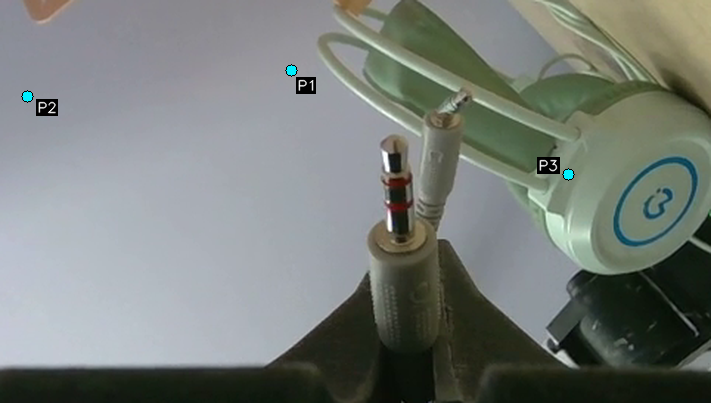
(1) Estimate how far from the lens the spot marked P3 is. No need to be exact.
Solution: 29 cm
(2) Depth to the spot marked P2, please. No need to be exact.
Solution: 67 cm
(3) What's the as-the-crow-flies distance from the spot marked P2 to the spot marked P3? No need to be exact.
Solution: 58 cm
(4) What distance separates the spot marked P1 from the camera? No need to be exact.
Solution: 66 cm
